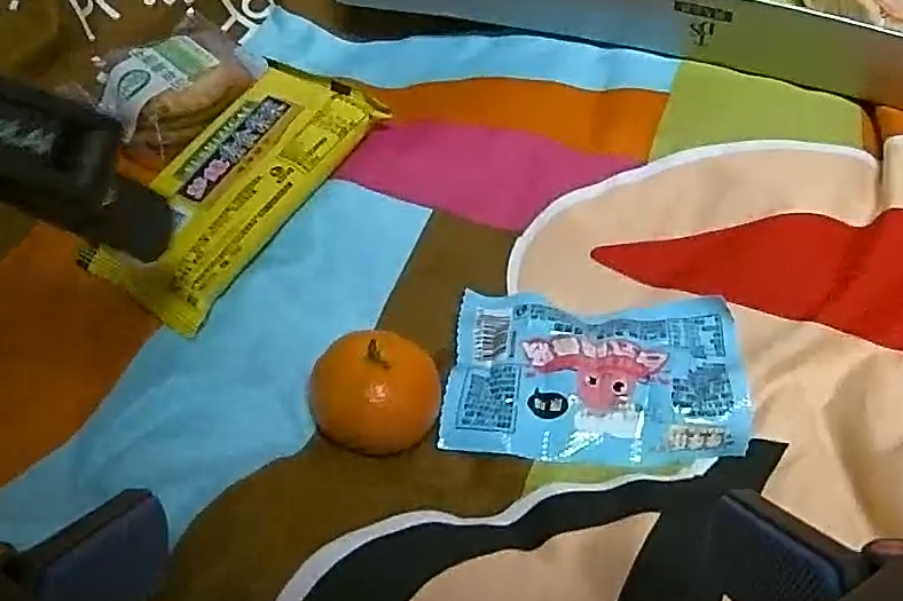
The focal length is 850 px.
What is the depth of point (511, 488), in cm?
22.2
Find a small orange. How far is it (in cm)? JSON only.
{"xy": [376, 392], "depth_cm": 22.7}
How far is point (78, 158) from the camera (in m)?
0.163
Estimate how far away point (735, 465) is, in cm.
22.9
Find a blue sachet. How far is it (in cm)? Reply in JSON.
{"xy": [599, 380], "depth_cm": 24.4}
